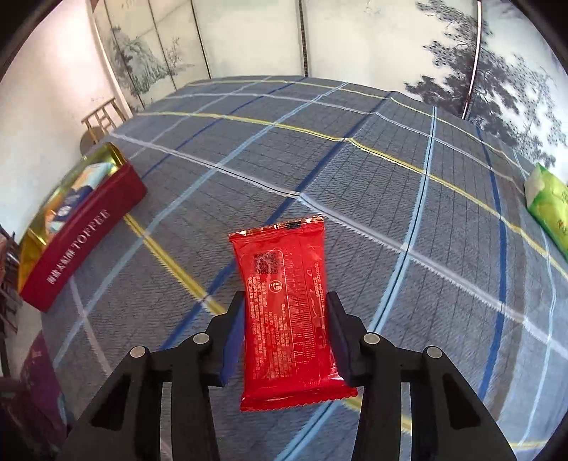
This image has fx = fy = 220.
What's the camera depth reading for the red packet at (287,309), in millimetres? Roughly is fine. Leave out the unit.
109

what is distance of the surface at (271,412) to the camera
(in millimetres) Roughly is fine. Leave out the unit.
96

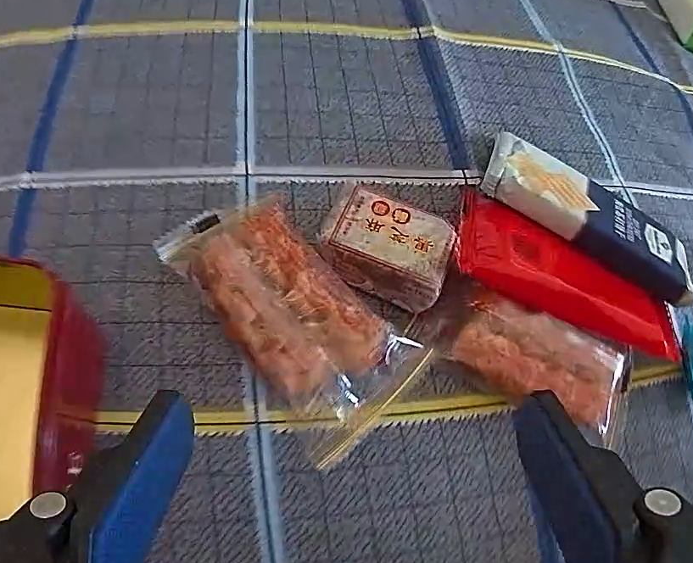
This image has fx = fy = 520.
What's the camera depth reading for the brown block at (385,244), in millimetres? Roughly is fine. Leave out the unit.
196

what is distance of the surface at (147,81) to the camera
(in millimetres) Roughly is fine. Leave out the unit.
244

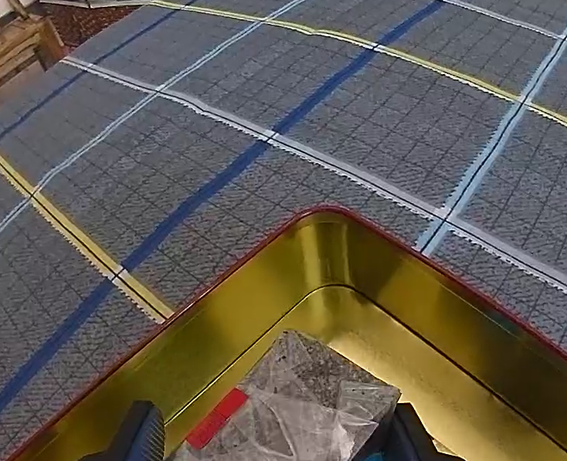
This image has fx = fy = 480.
What's the camera depth reading for the gold tin at (499,337), in millimetres? Roughly is fine. Leave out the unit.
125

what is distance of the large table at (422,97) to the camera
(in millimetres) Roughly is fine. Leave out the unit.
260

